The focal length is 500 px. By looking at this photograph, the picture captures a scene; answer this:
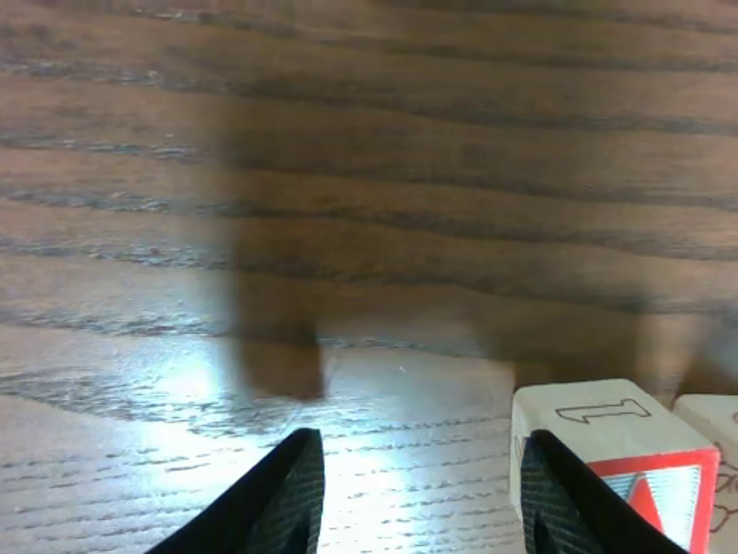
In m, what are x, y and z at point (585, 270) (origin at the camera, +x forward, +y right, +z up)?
(0.106, 0.048, 0.002)

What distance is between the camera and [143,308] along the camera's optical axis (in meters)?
0.102

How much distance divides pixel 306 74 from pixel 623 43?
0.208ft

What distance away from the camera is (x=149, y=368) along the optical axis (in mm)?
105

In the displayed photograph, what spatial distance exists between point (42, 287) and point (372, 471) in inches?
3.03

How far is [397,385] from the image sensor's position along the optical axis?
0.360 feet

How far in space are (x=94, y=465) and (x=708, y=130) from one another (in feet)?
0.488

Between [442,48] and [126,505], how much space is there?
0.378ft

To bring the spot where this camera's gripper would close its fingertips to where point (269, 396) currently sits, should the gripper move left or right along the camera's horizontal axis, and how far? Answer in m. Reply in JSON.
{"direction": "left", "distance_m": 0.029}

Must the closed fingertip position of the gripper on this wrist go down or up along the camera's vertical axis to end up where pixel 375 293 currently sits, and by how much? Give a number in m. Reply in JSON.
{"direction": "up", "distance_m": 0.030}

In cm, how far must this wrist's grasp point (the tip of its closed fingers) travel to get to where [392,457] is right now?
2.1

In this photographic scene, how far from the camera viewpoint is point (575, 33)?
0.095m

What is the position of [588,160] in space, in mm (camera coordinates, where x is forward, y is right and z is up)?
(101, 46, 24)

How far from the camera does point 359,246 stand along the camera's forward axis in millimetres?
102

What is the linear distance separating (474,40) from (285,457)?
0.270 ft

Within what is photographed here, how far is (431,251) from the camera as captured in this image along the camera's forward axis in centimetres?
10.3

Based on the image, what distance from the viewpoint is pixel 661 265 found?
0.352ft

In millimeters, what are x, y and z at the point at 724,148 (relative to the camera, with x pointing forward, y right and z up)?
(102, 78, 28)

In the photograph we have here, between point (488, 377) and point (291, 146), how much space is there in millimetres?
65

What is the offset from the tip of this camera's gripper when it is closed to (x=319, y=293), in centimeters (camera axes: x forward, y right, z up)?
(0.9, -1.9, 3.0)

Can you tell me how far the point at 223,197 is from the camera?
0.323 ft

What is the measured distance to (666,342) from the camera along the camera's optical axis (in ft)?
0.367
